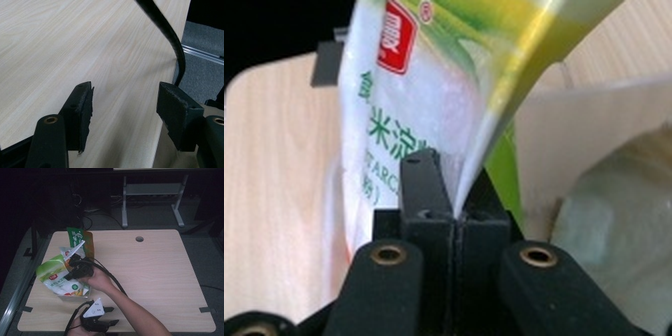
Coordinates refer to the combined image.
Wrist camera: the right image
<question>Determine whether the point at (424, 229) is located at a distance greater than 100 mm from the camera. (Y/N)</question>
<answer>N</answer>
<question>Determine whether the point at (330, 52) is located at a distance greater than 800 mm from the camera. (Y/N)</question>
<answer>N</answer>
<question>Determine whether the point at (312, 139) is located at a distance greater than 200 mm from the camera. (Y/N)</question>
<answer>Y</answer>
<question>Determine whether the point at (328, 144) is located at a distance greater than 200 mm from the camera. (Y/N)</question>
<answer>Y</answer>
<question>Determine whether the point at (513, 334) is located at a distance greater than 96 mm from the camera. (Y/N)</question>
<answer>N</answer>
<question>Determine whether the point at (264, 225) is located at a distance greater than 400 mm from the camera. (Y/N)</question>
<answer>N</answer>
